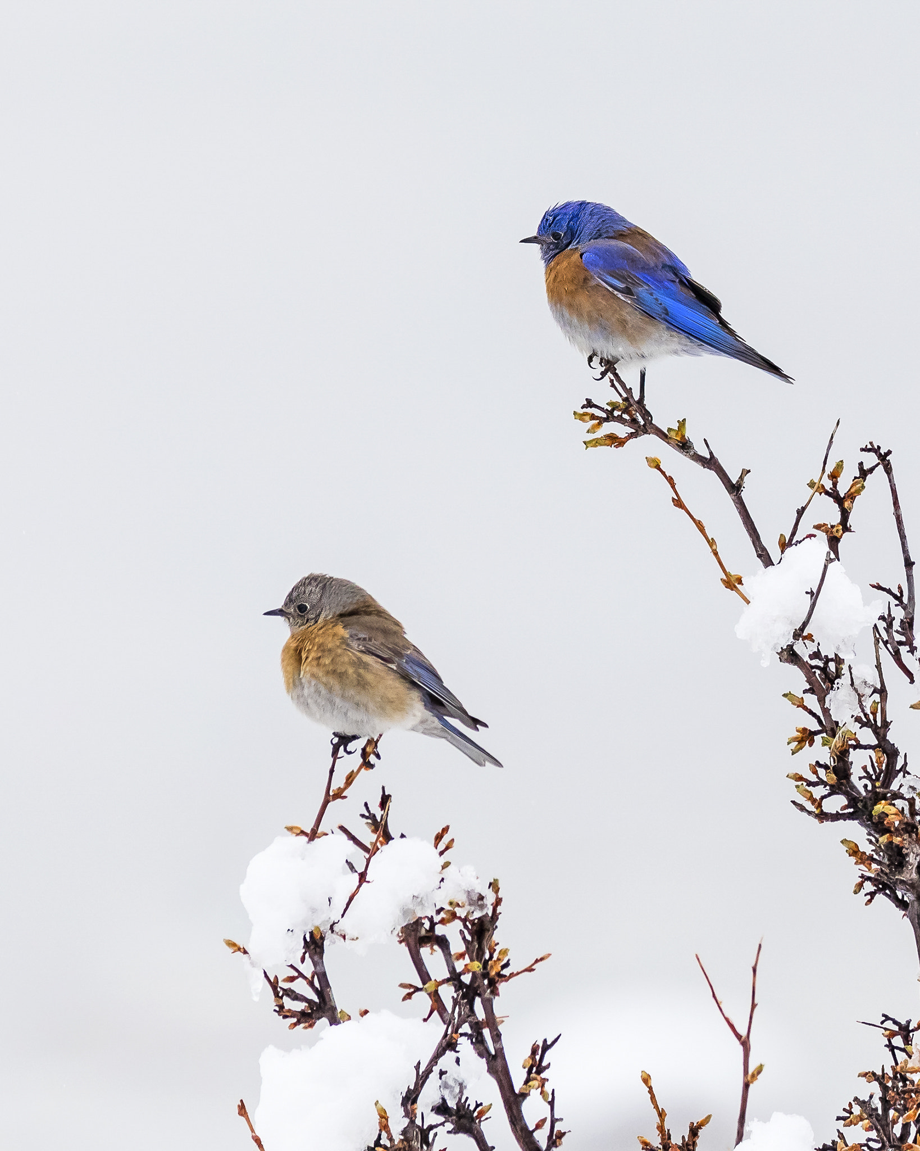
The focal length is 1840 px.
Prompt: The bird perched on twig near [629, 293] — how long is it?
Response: Roughly 16.8cm.

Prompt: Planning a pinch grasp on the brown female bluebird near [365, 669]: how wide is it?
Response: Roughly 6.9cm.

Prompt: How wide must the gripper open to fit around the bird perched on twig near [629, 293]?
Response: Roughly 7.8cm.

